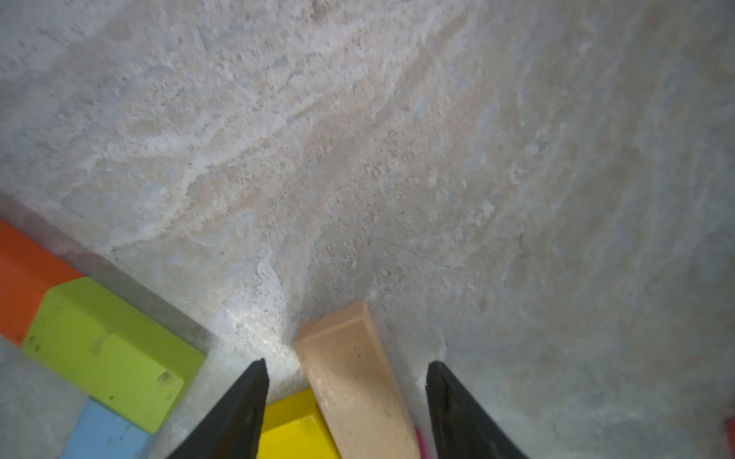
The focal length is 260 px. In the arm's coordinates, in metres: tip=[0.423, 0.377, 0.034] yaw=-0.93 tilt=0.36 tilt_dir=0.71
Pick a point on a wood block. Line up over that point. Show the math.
Wood block: pixel (353, 377)
Going straight down, the gripper lands at: (353, 370)
Gap right in the picture ≈ 0.000 m
Gap up in the picture ≈ -0.002 m
Picture right, in the arm's axes = (cos(yaw), sin(yaw)) = (cos(-0.93), sin(-0.93)) = (0.598, -0.802)
Picture up, in the arm's axes = (-sin(yaw), cos(yaw)) = (0.802, 0.598)
Move = gap right × picture right + gap up × picture up = 0.000 × (0.598, -0.802) + (-0.002) × (0.802, 0.598) = (-0.002, -0.001) m
Target = tip + move = (0.423, 0.377) + (-0.002, -0.001) = (0.421, 0.376) m
Length of the move = √((-0.002)² + (-0.001)²) = 0.002 m
Already lined up (within 0.02 m)? 0.002 < 0.02, so yes
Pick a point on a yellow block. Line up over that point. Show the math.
Yellow block: pixel (295, 430)
Going straight down, the gripper lands at: (353, 370)
Gap right in the picture ≈ -0.023 m
Gap up in the picture ≈ -0.026 m
Picture right, in the arm's axes = (cos(yaw), sin(yaw)) = (cos(-0.93), sin(-0.93)) = (0.598, -0.802)
Picture up, in the arm's axes = (-sin(yaw), cos(yaw)) = (0.802, 0.598)
Move = gap right × picture right + gap up × picture up = -0.023 × (0.598, -0.802) + (-0.026) × (0.802, 0.598) = (-0.035, 0.003) m
Target = tip + move = (0.423, 0.377) + (-0.035, 0.003) = (0.388, 0.380) m
Length of the move = √((-0.035)² + 0.003²) = 0.035 m
Already lined up (within 0.02 m)? 0.035 ≥ 0.02, so no
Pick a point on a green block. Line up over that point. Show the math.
Green block: pixel (106, 349)
Going straight down, the gripper lands at: (353, 370)
Gap right in the picture ≈ -0.098 m
Gap up in the picture ≈ 0.004 m
Picture right, in the arm's axes = (cos(yaw), sin(yaw)) = (cos(-0.93), sin(-0.93)) = (0.598, -0.802)
Picture up, in the arm's axes = (-sin(yaw), cos(yaw)) = (0.802, 0.598)
Move = gap right × picture right + gap up × picture up = -0.098 × (0.598, -0.802) + 0.004 × (0.802, 0.598) = (-0.055, 0.081) m
Target = tip + move = (0.423, 0.377) + (-0.055, 0.081) = (0.368, 0.458) m
Length of the move = √((-0.055)² + 0.081²) = 0.098 m
Already lined up (within 0.02 m)? 0.098 ≥ 0.02, so no
